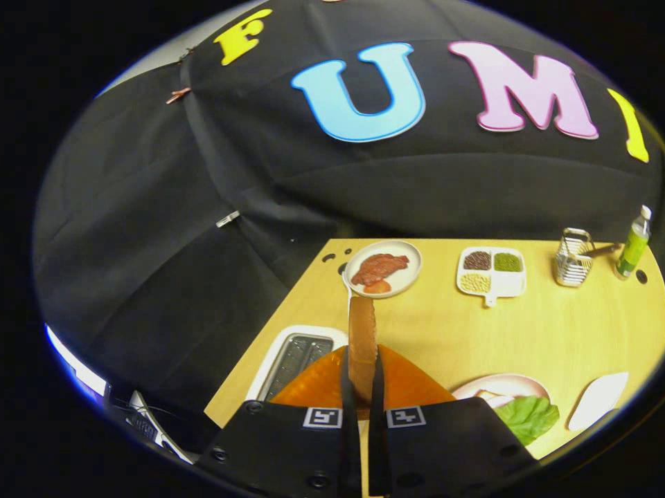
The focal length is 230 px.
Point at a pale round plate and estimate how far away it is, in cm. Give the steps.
Pixel: (397, 247)
Opposite edges: (344, 281), (421, 258)
Span in pixels = √((421 − 344)² + (281 − 258)²) = 80 px
True span ≈ 21.1 cm
Distance = focal length × true span ÷ span in pixels = 230 × 21.1 ÷ 80 = 60.7 cm
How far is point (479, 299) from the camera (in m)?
0.43
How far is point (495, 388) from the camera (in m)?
0.26
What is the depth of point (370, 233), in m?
0.76
